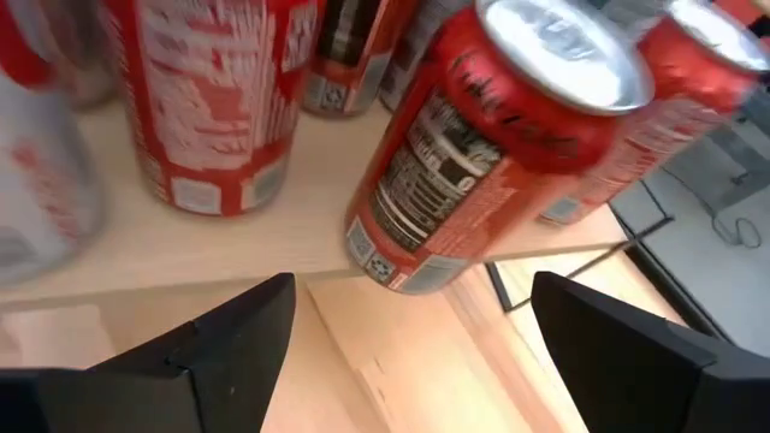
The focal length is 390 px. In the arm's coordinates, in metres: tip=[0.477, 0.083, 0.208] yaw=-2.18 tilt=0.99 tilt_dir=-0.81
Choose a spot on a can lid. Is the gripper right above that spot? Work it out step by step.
Can lid: at (562, 43)
Spot straight below the gripper: (310, 406)
Gap right in the picture: about 0.028 m
Gap up in the picture: about 0.059 m
Picture right, in the arm's axes = (cos(yaw), sin(yaw)) = (cos(-2.18), sin(-2.18)) = (-0.572, -0.820)
Picture up, in the arm's axes = (-sin(yaw), cos(yaw)) = (0.820, -0.572)
Move = gap right * picture right + gap up * picture up = 0.028 * (-0.572, -0.820) + 0.059 * (0.820, -0.572) = (0.032, -0.057) m
Target = tip + move = (0.477, 0.083) + (0.032, -0.057) = (0.509, 0.026) m
Distance to move = sqrt(0.032^2 + (-0.057)^2) = 0.065 m
Lined up (within 0.02 m)? 0.065 >= 0.02, so no
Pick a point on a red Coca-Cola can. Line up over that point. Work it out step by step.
Red Coca-Cola can: at (527, 85)
Spot straight below the gripper: (310, 406)
Gap right in the picture: about 0.017 m
Gap up in the picture: about 0.042 m
Picture right, in the arm's axes = (cos(yaw), sin(yaw)) = (cos(-2.18), sin(-2.18)) = (-0.572, -0.820)
Picture up, in the arm's axes = (-sin(yaw), cos(yaw)) = (0.820, -0.572)
Move = gap right * picture right + gap up * picture up = 0.017 * (-0.572, -0.820) + 0.042 * (0.820, -0.572) = (0.025, -0.038) m
Target = tip + move = (0.477, 0.083) + (0.025, -0.038) = (0.502, 0.045) m
Distance to move = sqrt(0.025^2 + (-0.038)^2) = 0.045 m
Already lined up (within 0.02 m)? 0.045 >= 0.02, so no
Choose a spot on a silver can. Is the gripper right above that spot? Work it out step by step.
Silver can: at (52, 202)
Spot straight below the gripper: (310, 406)
Gap right in the picture: about -0.110 m
Gap up in the picture: about 0.025 m
Picture right, in the arm's axes = (cos(yaw), sin(yaw)) = (cos(-2.18), sin(-2.18)) = (-0.572, -0.820)
Picture up, in the arm's axes = (-sin(yaw), cos(yaw)) = (0.820, -0.572)
Move = gap right * picture right + gap up * picture up = -0.110 * (-0.572, -0.820) + 0.025 * (0.820, -0.572) = (0.083, 0.076) m
Target = tip + move = (0.477, 0.083) + (0.083, 0.076) = (0.560, 0.159) m
Distance to move = sqrt(0.083^2 + 0.076^2) = 0.113 m
Lined up (within 0.02 m)? 0.113 >= 0.02, so no
